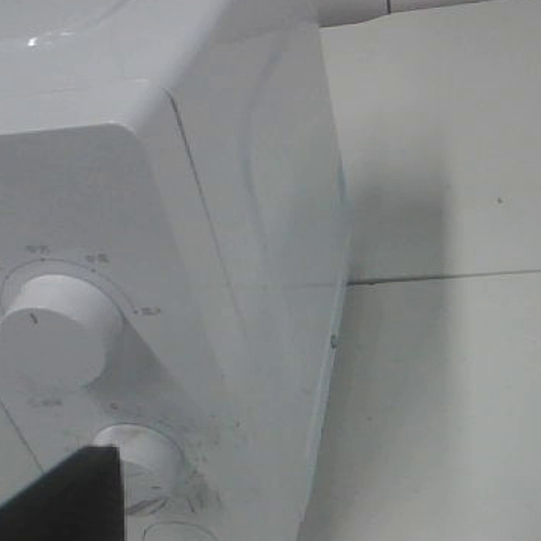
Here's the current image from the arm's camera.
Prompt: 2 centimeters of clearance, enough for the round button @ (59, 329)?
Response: No

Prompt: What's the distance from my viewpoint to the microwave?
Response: Approximately 24.1 centimeters

